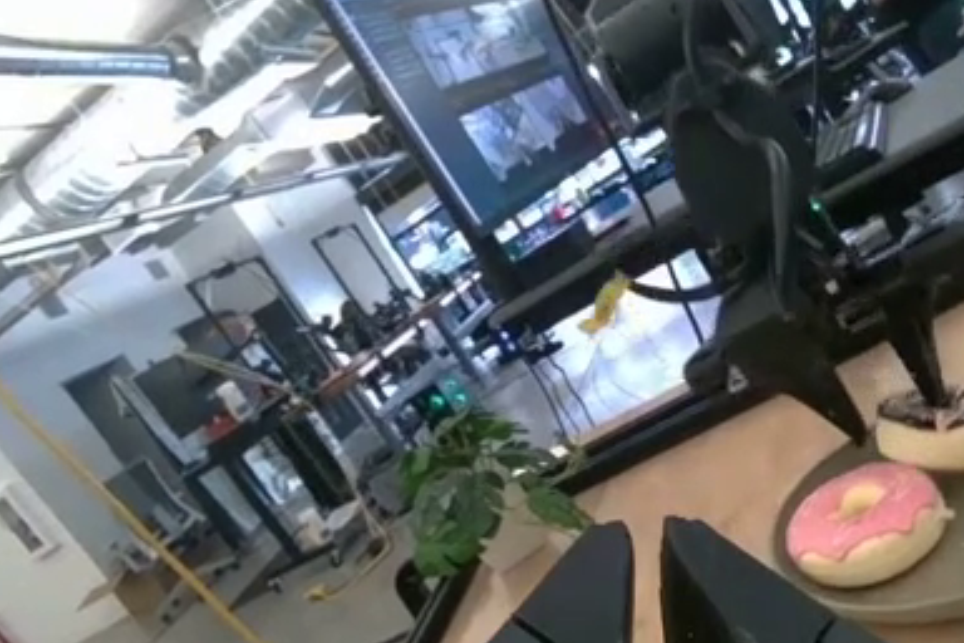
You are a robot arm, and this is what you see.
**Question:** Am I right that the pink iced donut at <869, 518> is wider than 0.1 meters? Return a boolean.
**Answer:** false

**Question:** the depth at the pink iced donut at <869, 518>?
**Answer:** about 0.414 meters

